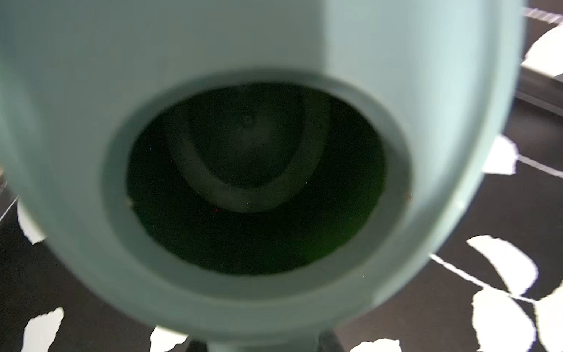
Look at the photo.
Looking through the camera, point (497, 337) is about 35.8 cm away.
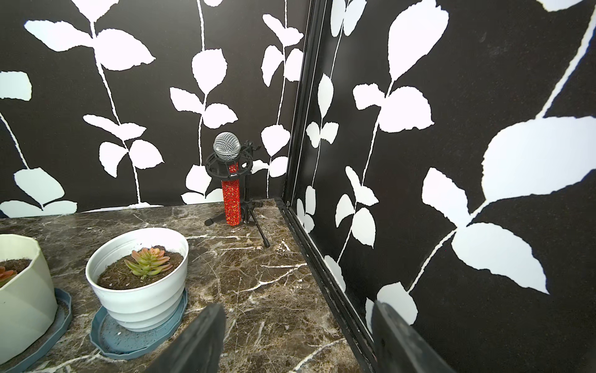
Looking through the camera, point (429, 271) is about 33.3 cm away.
